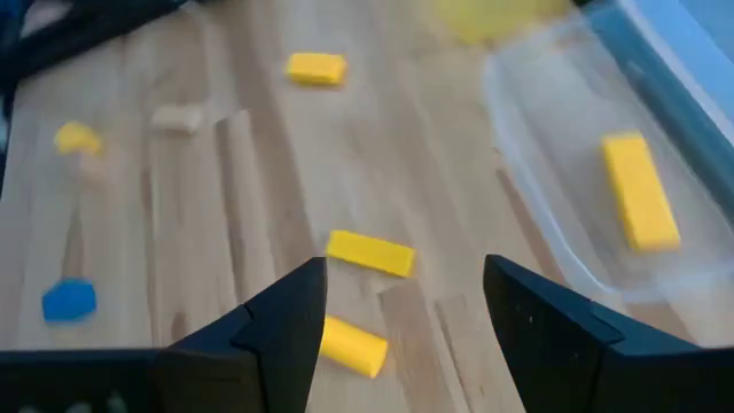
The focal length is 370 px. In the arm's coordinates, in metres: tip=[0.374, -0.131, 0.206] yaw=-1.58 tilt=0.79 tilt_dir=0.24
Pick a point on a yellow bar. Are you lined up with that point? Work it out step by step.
Yellow bar: pixel (352, 348)
Spot straight below the gripper: (450, 332)
Offset right in the image ≈ -0.075 m
Offset up in the image ≈ -0.013 m
Image right, in the arm's axes = (cos(yaw), sin(yaw)) = (cos(-1.58), sin(-1.58)) = (-0.009, -1.000)
Image up, in the arm's axes = (-sin(yaw), cos(yaw)) = (1.000, -0.009)
Move = offset right × image right + offset up × image up = -0.075 × (-0.009, -1.000) + (-0.013) × (1.000, -0.009) = (-0.012, 0.075) m
Goal = tip + move = (0.374, -0.131) + (-0.012, 0.075) = (0.362, -0.056) m
Length of the move = √((-0.012)² + 0.075²) = 0.076 m
Lined up (within 0.02 m)? 0.076 ≥ 0.02, so no
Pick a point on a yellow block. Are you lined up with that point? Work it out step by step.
Yellow block: pixel (646, 213)
Spot straight below the gripper: (450, 332)
Offset right in the image ≈ 0.150 m
Offset up in the image ≈ 0.078 m
Image right, in the arm's axes = (cos(yaw), sin(yaw)) = (cos(-1.58), sin(-1.58)) = (-0.009, -1.000)
Image up, in the arm's axes = (-sin(yaw), cos(yaw)) = (1.000, -0.009)
Move = offset right × image right + offset up × image up = 0.150 × (-0.009, -1.000) + 0.078 × (1.000, -0.009) = (0.077, -0.151) m
Goal = tip + move = (0.374, -0.131) + (0.077, -0.151) = (0.451, -0.282) m
Length of the move = √(0.077² + (-0.151)²) = 0.169 m
Lined up (within 0.02 m)? 0.169 ≥ 0.02, so no
